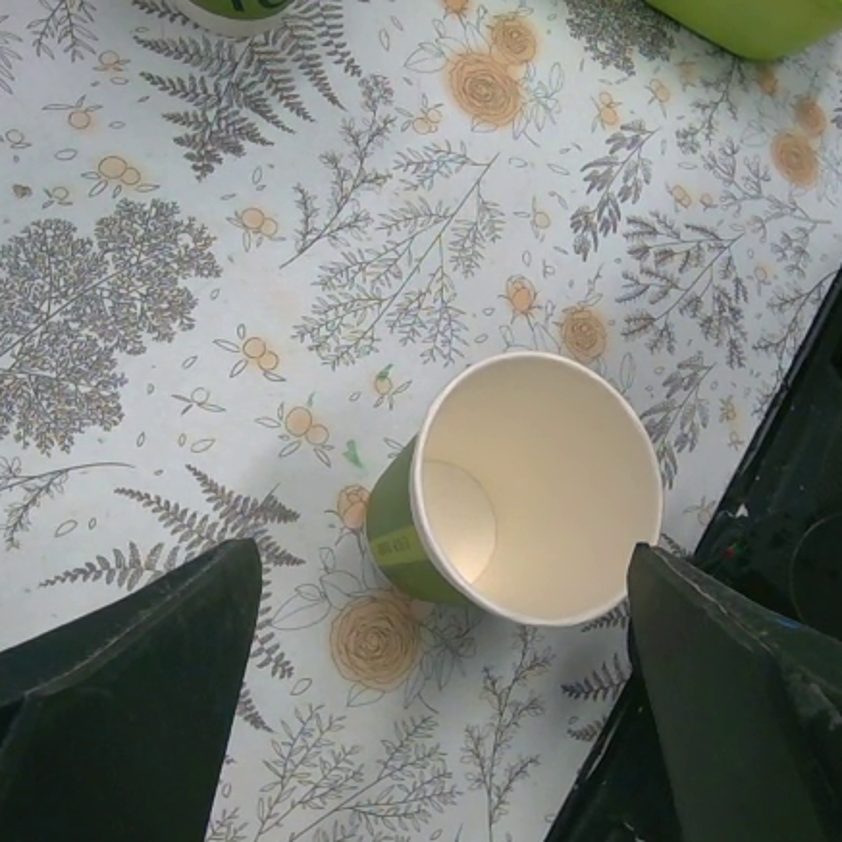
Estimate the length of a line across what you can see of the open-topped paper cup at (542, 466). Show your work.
True size ≈ 8.9 cm
Opposite edges: (464, 602), (596, 375)
Size in the image = √((596 − 464)² + (602 − 375)²) = 263 px
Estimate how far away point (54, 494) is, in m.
0.285
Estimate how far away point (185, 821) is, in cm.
11.1
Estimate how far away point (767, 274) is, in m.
0.453
